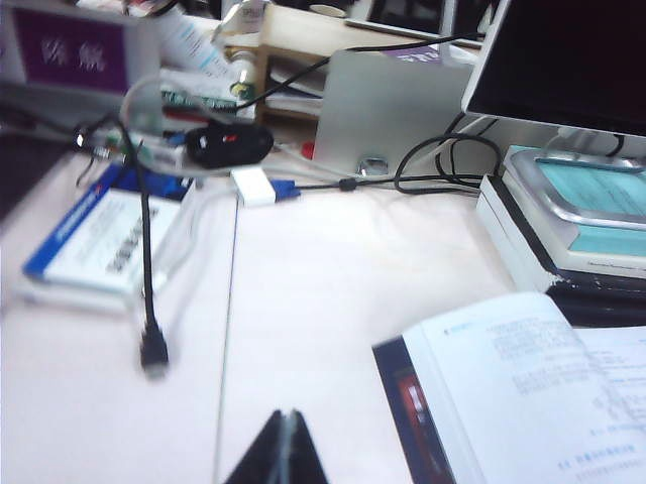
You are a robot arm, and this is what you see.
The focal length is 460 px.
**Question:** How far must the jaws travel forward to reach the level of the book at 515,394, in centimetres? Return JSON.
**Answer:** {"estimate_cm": 18.9}

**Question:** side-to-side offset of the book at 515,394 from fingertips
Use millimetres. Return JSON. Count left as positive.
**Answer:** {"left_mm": -148}

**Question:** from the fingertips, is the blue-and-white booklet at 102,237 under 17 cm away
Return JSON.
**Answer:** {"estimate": false}

